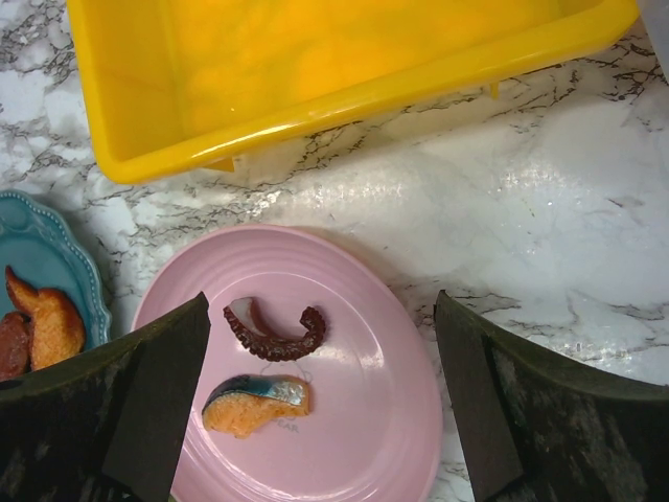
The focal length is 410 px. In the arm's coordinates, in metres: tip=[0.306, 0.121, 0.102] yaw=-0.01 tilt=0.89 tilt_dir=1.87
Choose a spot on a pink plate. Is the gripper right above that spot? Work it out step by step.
Pink plate: pixel (387, 346)
Spot straight below the gripper: (371, 285)
Offset right in the picture: about 0.002 m
Offset up in the picture: about -0.037 m
Picture right, in the arm's axes = (cos(yaw), sin(yaw)) = (cos(-0.01), sin(-0.01)) = (1.000, -0.010)
Picture up, in the arm's axes = (-sin(yaw), cos(yaw)) = (0.010, 1.000)
Move = offset right * picture right + offset up * picture up = 0.002 * (1.000, -0.010) + (-0.037) * (0.010, 1.000) = (0.002, -0.037) m
Goal = tip + move = (0.306, 0.121) + (0.002, -0.037) = (0.308, 0.084) m
Length of the move = sqrt(0.002^2 + (-0.037)^2) = 0.037 m
Lined up (within 0.02 m)? 0.037 >= 0.02, so no
